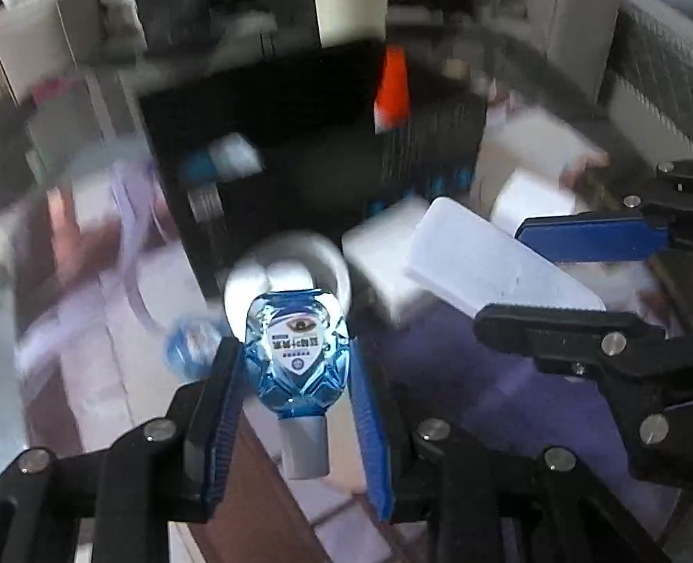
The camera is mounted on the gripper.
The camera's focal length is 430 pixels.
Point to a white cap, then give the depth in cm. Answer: [305, 447], 11cm
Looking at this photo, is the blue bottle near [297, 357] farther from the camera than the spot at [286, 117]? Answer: no
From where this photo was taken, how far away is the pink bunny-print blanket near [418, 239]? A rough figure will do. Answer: I can't see the pink bunny-print blanket here.
